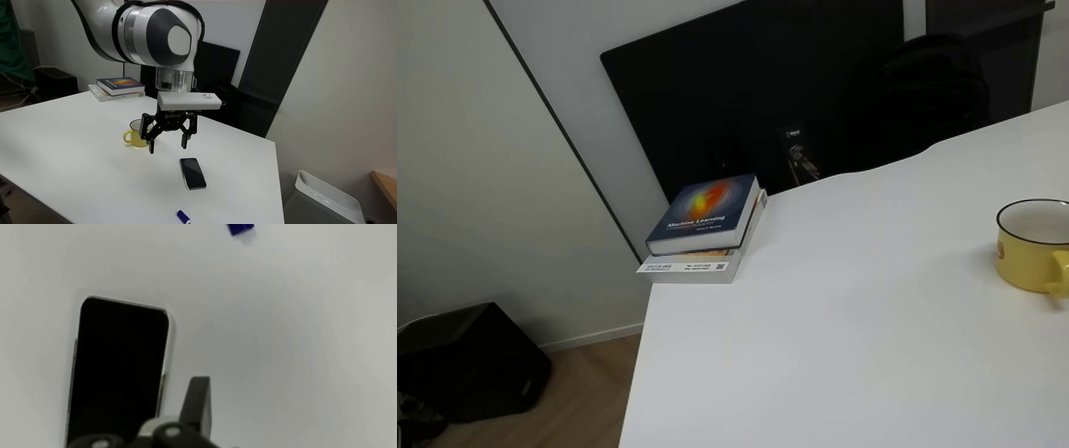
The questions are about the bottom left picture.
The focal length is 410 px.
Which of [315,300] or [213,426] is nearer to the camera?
[315,300]

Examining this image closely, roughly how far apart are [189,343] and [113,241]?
0.100m

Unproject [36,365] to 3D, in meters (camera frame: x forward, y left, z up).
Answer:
(0.359, 0.134, -0.025)

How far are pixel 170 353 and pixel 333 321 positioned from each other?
0.451ft

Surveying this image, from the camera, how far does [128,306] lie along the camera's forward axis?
1.099 ft

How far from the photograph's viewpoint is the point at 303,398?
0.339 metres

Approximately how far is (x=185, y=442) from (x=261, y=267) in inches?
9.30

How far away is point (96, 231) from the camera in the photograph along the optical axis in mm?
335

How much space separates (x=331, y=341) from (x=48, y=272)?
23.7cm

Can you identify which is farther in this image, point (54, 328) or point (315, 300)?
point (54, 328)

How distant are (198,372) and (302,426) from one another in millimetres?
101

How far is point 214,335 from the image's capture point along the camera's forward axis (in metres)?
0.339

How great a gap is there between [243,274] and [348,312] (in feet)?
0.299

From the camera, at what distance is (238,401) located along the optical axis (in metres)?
0.346

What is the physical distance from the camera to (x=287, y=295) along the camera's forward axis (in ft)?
1.071

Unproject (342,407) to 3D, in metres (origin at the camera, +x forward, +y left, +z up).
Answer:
(0.336, -0.123, -0.061)

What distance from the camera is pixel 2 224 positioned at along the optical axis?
0.343 meters

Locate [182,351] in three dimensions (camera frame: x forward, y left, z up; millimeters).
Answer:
(344, 13, -13)

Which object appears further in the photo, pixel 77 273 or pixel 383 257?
pixel 77 273

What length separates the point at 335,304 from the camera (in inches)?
12.72

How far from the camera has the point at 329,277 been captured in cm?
32.0
